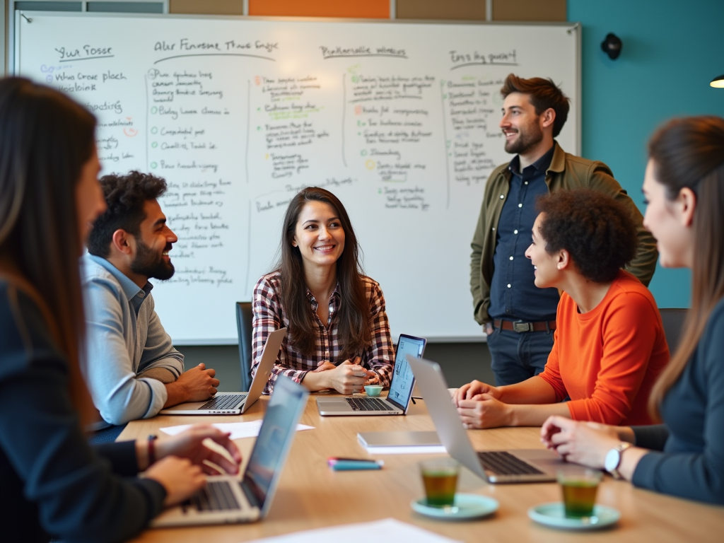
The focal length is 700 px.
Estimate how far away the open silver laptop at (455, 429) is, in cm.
131.1
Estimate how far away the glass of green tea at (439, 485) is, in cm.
105.0
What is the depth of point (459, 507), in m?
1.055
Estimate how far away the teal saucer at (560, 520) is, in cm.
100.8
